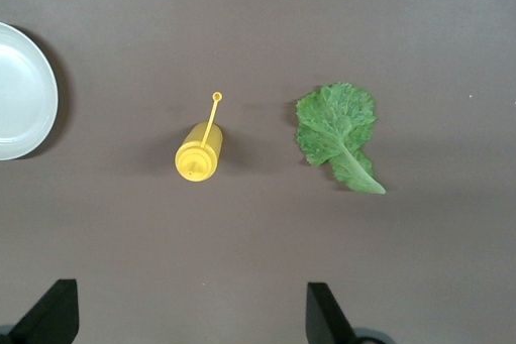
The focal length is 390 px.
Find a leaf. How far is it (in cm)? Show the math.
Pixel: (339, 130)
Edges: (330, 84), (342, 182)
Size in pixels = sqrt((342 - 330)**2 + (182 - 84)**2) = 99 px
Real size ~ 14.1 cm
Distance = focal length * real size / size in pixels = 390 * 14.1 / 99 = 55.5 cm
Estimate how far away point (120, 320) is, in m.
0.655
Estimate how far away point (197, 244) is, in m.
0.616
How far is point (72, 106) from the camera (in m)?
0.572
